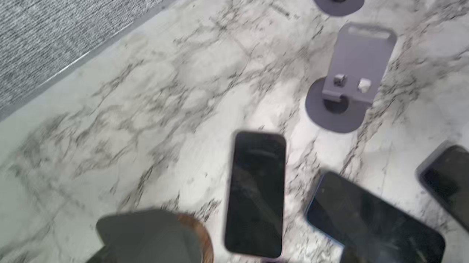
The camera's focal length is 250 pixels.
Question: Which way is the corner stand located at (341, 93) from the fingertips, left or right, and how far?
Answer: My estimate is 142 millimetres to the right.

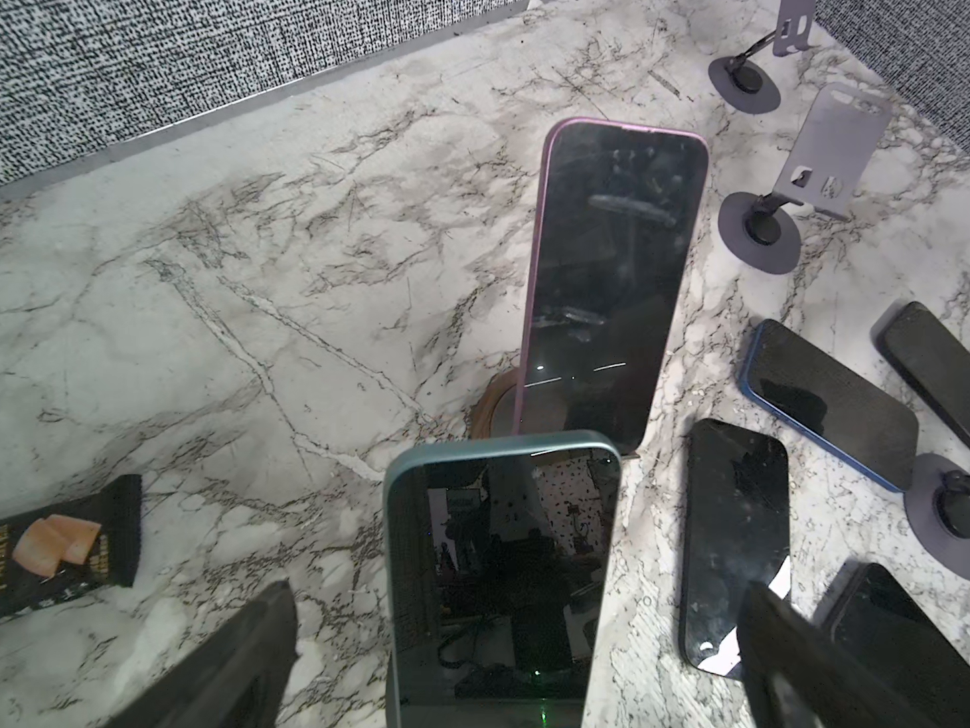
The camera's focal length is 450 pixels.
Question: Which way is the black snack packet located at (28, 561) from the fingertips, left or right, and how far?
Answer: My estimate is 221 millimetres to the left.

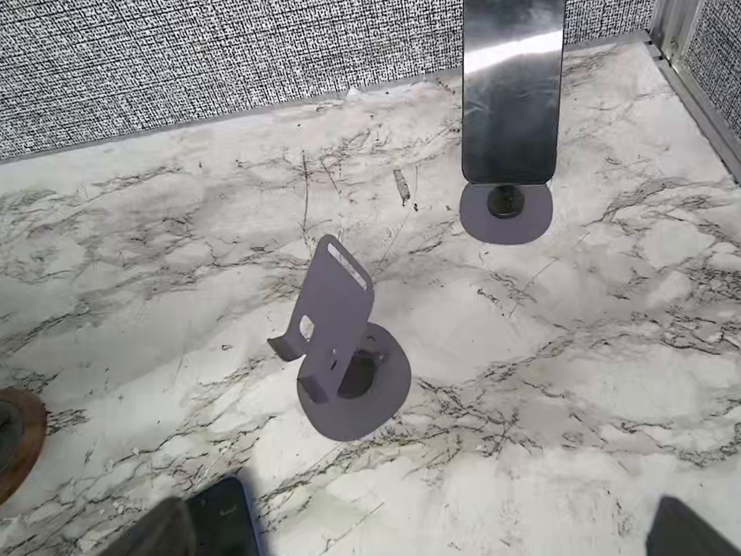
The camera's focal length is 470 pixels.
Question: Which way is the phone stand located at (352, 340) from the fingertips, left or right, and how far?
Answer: My estimate is 46 millimetres to the left.

